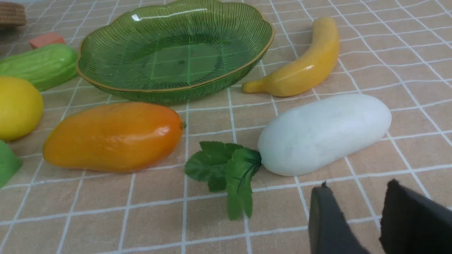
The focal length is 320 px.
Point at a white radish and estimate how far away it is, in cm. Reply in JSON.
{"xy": [322, 131], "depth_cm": 25.1}
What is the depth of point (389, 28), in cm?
45.7
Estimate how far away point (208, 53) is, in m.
0.453
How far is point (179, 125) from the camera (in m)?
0.286
